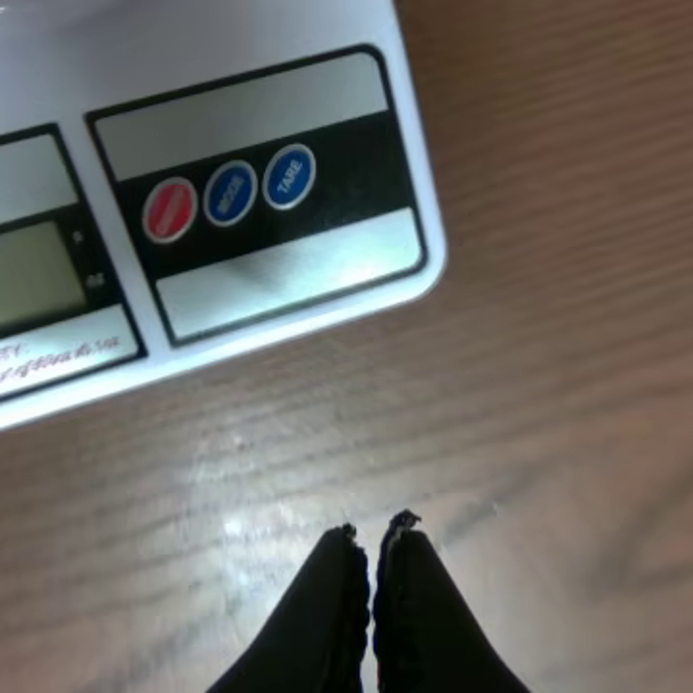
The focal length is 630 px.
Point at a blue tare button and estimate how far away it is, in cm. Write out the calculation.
Pixel: (230, 193)
Endpoints: (231, 162), (231, 224)
Apparent size = 224 - 162 = 62 px
True size ~ 1.4 cm
Distance from the camera = focal length * true size / apparent size = 630 * 1.4 / 62 = 14.2 cm
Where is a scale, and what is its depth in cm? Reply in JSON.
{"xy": [85, 203], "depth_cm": 13.8}
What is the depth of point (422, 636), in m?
0.062
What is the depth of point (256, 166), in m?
0.144
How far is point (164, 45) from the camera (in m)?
0.133
